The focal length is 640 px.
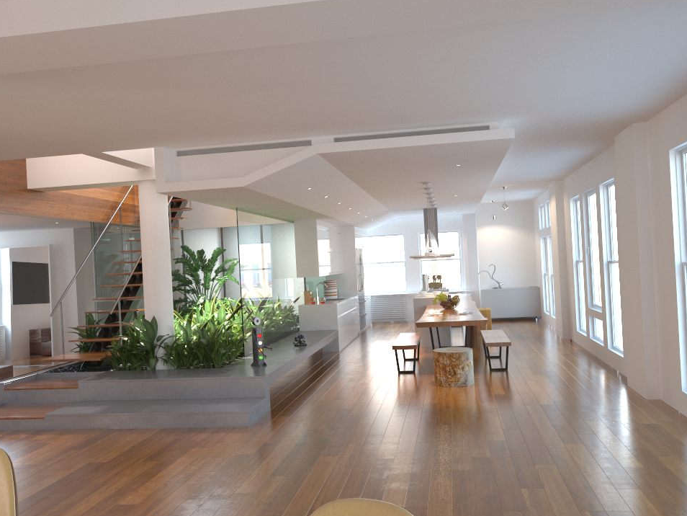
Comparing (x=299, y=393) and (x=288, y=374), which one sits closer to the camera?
(x=299, y=393)

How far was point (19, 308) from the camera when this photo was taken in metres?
11.2

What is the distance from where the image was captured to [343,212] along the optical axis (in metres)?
10.7

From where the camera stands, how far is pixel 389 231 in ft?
51.9

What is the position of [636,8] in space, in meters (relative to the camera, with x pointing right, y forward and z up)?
(1.49, 3.24, 1.27)

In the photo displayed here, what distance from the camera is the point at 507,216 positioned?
48.6 ft

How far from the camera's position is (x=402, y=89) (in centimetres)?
458

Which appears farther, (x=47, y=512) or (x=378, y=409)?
(x=378, y=409)

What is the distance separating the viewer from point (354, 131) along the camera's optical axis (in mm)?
5950

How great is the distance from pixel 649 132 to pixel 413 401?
11.6ft

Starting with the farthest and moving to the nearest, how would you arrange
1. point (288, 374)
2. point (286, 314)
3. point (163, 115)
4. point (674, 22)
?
point (286, 314) → point (288, 374) → point (163, 115) → point (674, 22)

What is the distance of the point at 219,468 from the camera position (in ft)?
15.8

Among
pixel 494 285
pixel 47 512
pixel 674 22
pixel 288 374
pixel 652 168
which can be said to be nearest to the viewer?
pixel 674 22

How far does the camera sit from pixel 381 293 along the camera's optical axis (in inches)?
627

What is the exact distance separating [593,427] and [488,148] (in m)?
2.72

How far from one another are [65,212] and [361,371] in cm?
445

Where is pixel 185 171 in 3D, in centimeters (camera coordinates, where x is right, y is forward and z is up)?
(-156, 633, 85)

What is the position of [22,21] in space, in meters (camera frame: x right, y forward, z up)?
(-1.49, 3.00, 1.10)

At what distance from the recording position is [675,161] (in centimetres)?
558

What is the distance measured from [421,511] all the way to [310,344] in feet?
17.4

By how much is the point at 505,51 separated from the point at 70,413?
5.24m

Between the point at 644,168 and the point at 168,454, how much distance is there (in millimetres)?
5130
